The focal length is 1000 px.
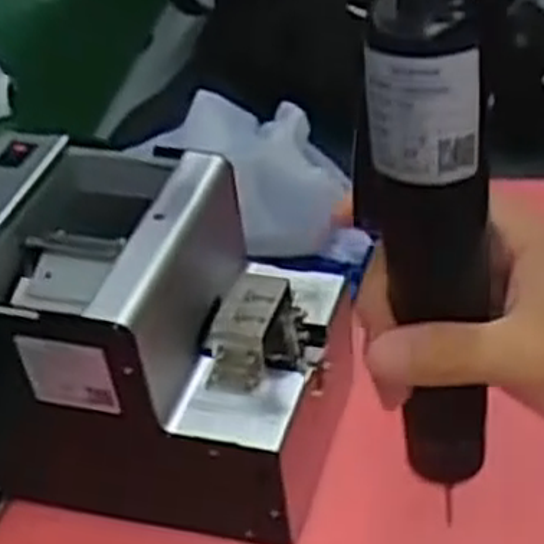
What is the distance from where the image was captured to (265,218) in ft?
1.964

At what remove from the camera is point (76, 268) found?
0.470 metres

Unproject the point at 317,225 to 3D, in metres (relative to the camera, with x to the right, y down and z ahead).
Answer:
(0.028, -0.027, 0.604)

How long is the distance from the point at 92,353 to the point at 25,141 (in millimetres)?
131

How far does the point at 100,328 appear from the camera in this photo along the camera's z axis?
410 millimetres

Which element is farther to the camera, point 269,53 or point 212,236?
point 269,53

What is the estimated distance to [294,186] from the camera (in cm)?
59.2

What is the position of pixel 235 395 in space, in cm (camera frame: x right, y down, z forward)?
(-1.7, 5.7, 45.9)

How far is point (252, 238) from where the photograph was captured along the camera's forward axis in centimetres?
60.4

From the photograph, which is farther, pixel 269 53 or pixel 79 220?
pixel 269 53

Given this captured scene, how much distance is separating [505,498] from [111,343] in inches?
8.55

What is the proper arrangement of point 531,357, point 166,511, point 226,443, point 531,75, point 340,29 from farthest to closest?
point 340,29 → point 531,75 → point 166,511 → point 226,443 → point 531,357

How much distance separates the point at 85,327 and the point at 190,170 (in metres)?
0.111

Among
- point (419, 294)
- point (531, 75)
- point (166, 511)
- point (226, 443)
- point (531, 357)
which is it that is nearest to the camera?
point (531, 357)

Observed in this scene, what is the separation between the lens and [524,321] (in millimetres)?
339

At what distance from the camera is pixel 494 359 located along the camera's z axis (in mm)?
335

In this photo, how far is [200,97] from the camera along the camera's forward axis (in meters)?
0.691

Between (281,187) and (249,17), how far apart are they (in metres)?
0.304

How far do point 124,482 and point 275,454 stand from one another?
91 mm

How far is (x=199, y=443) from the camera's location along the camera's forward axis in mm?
446

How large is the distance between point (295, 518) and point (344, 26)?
47.0cm

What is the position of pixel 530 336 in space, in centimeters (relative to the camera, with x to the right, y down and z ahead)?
(8.9, 2.2, 33.8)

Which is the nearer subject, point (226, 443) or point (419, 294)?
point (419, 294)
